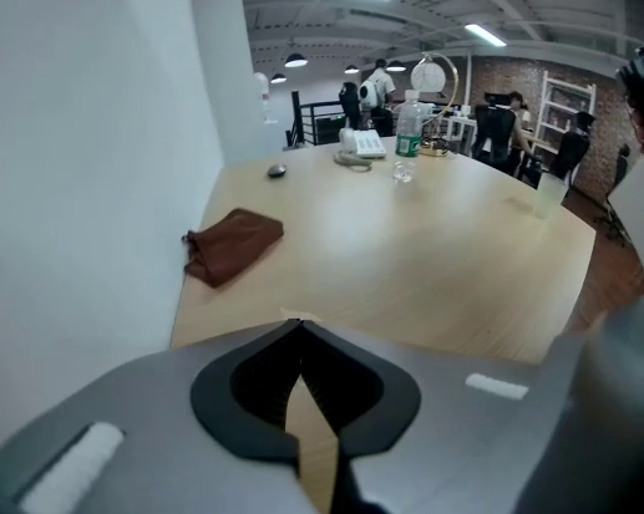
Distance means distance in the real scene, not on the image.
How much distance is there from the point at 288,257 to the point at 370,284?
130 mm

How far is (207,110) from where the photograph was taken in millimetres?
591

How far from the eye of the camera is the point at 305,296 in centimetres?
24.1

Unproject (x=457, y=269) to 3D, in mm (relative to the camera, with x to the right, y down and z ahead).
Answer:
(201, 22, 255)

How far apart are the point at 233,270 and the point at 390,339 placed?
22.7cm

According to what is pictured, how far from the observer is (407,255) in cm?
28.2

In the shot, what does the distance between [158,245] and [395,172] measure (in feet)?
1.854

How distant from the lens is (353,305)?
0.753 ft

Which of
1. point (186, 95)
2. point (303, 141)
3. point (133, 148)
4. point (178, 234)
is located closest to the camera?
point (133, 148)

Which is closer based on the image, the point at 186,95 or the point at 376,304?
the point at 376,304

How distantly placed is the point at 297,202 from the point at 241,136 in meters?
0.827

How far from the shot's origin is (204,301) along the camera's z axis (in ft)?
0.773

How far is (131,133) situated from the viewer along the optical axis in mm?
150

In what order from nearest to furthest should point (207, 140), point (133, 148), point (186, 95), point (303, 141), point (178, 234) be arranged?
point (133, 148) < point (178, 234) < point (186, 95) < point (207, 140) < point (303, 141)

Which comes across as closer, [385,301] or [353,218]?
[385,301]

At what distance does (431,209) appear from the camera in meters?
0.371

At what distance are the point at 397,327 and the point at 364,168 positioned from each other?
1.660 feet

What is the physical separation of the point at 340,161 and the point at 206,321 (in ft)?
1.978

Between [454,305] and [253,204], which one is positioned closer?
[454,305]

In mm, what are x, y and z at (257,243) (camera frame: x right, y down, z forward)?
(-108, -22, 301)

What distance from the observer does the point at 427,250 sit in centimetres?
28.6

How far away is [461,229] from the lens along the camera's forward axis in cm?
31.9

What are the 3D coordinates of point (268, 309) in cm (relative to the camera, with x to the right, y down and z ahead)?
(-6.6, 6.7, 22.9)
